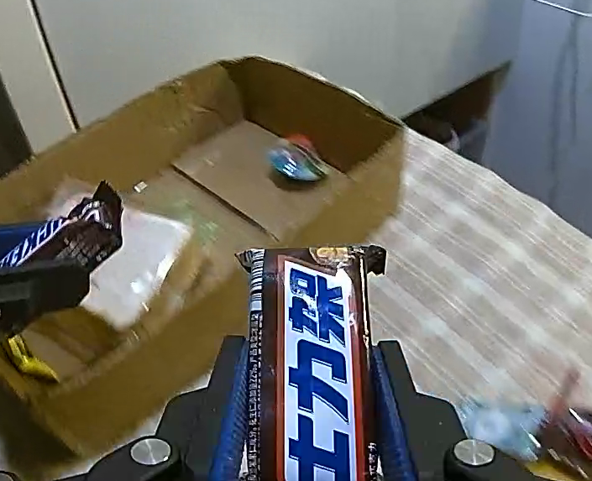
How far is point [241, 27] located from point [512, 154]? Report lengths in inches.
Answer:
23.0 inches
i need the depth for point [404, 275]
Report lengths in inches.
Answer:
11.9 inches
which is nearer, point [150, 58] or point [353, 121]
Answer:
Point [353, 121]
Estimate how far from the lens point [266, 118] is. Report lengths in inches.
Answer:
15.8 inches
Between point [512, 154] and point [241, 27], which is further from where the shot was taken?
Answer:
Point [512, 154]
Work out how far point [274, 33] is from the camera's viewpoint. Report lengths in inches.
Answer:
17.6 inches
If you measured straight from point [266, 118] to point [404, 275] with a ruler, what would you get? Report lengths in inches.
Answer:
6.9 inches
